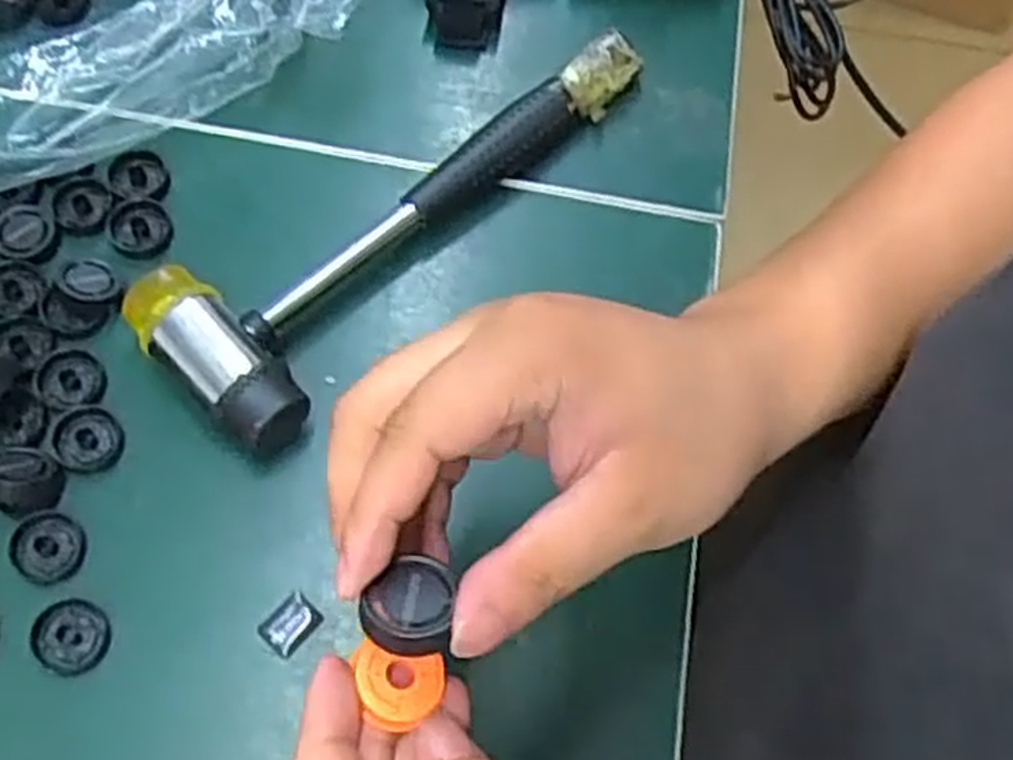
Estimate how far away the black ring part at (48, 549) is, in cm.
37.4
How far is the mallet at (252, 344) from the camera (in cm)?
42.6
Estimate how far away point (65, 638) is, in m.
0.354
